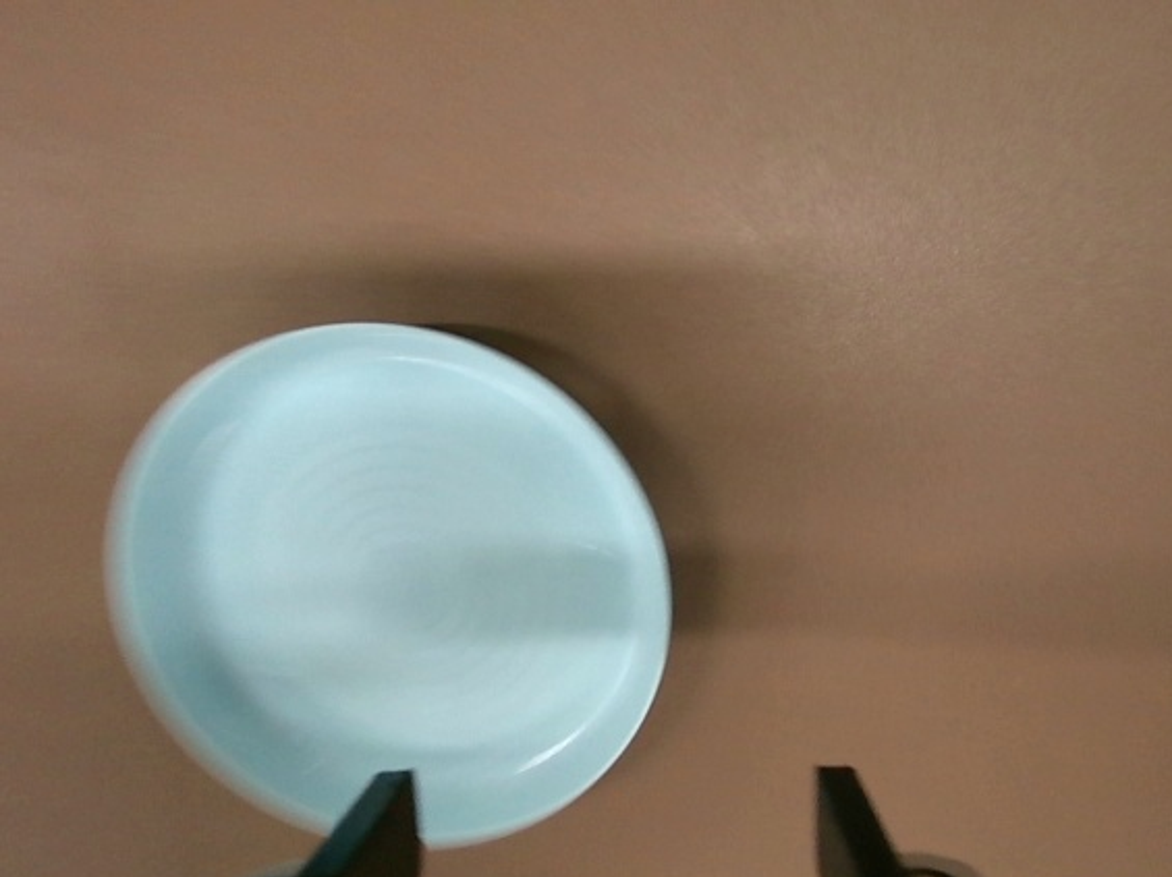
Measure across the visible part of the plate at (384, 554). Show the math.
True size ≈ 18.4 cm
Edge pixels: (108, 546), (669, 617)
Apparent size = √((669 − 108)² + (617 − 546)²) = 565 px
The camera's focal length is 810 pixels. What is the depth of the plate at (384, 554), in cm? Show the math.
Depth = focal length × true size / apparent size = 810 × 18.4 / 565 = 26.4 cm
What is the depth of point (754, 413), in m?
0.250
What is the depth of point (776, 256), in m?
0.237
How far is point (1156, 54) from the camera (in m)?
0.219
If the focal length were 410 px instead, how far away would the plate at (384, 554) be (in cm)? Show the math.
Depth = focal length × true size / apparent size = 410 × 18.4 / 565 = 13.4 cm
